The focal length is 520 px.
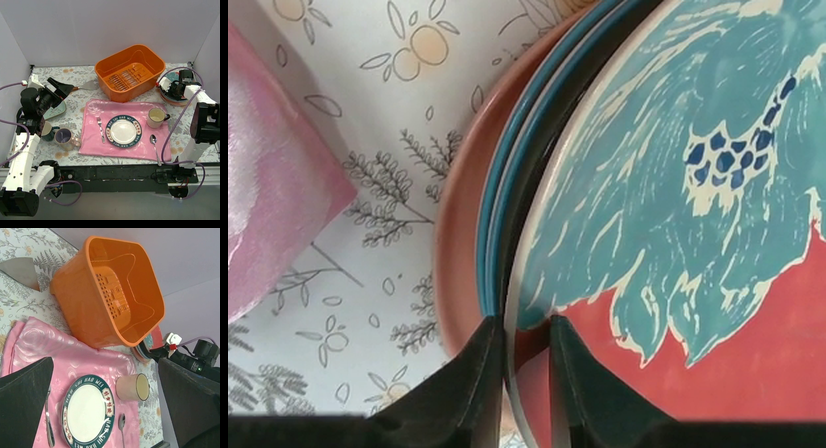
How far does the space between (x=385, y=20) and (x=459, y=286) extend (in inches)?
3.67

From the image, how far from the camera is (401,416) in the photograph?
0.242ft

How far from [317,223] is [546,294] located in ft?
0.25

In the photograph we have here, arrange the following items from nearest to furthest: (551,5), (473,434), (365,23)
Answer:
1. (473,434)
2. (365,23)
3. (551,5)

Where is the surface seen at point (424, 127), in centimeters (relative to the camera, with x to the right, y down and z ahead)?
(-3.5, -3.3, 18.1)

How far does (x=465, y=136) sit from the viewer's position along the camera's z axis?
0.617 ft

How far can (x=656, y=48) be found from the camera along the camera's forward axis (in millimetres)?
132

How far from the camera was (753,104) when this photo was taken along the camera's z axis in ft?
0.55

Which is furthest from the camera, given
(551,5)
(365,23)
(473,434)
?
(551,5)

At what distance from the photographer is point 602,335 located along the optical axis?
0.17m

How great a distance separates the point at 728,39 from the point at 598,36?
0.123 ft

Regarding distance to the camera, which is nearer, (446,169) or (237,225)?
(237,225)

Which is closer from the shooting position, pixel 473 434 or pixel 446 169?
pixel 473 434

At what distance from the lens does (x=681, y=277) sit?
18.3 centimetres

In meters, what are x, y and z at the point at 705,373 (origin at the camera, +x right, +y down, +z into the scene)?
(0.072, 0.061, 0.205)

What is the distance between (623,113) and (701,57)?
29mm

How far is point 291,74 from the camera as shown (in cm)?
16.0

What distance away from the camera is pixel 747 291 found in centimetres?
20.3

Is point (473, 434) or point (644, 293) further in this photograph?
point (644, 293)

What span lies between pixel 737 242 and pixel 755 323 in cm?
4.4

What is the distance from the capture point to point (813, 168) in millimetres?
191

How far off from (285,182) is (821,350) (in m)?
0.22

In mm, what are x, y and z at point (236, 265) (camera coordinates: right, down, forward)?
(-84, 12, 150)
